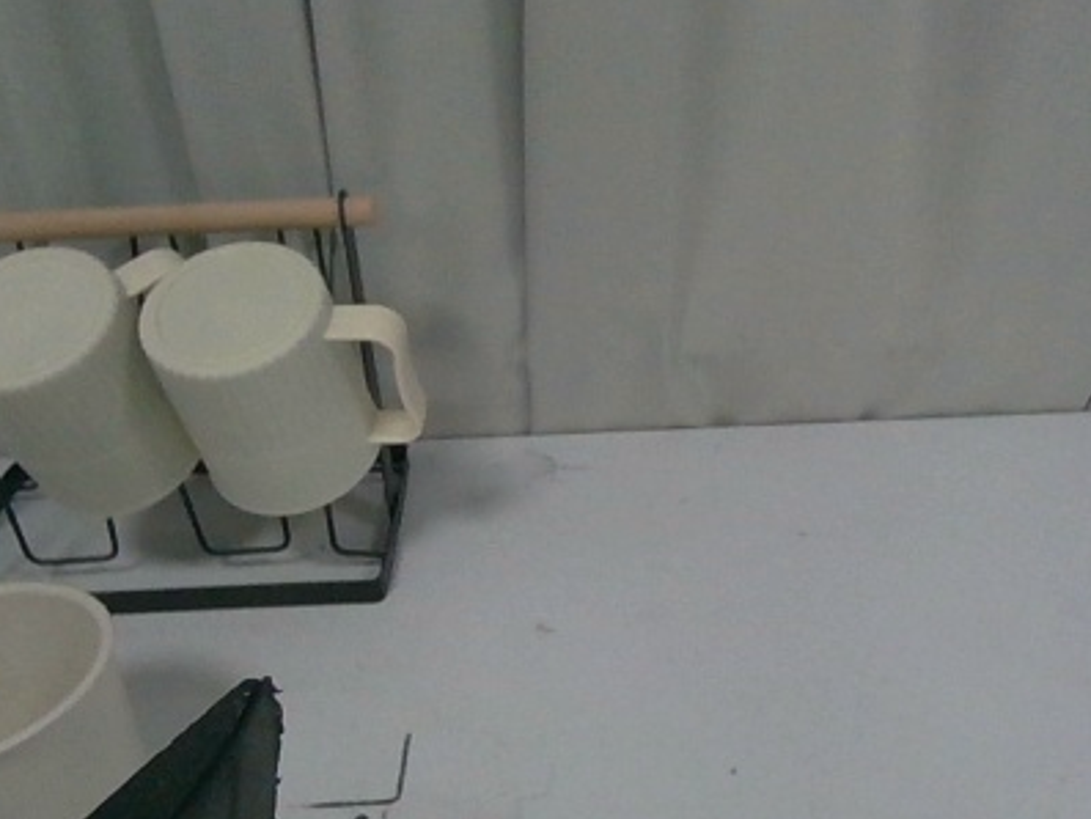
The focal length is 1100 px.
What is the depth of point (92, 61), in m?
0.512
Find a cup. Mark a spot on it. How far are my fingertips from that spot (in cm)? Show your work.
Where the fingertips would meet: at (678, 685), depth: about 10.0 cm
Cup: at (31, 336), depth: about 42.9 cm
Ahead = object depth - fingertip depth = 42.9 - 10.0 = 32.9 cm
Right of the fingertips: about -22.9 cm
Down from the fingertips: about -6.3 cm
Distance = sqrt(ahead^2 + right^2 + down^2) = sqrt(32.9^2 + (-22.9)^2 + (-6.3)^2) = 40.6 cm
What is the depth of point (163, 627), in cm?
51.0
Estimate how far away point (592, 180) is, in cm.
54.8
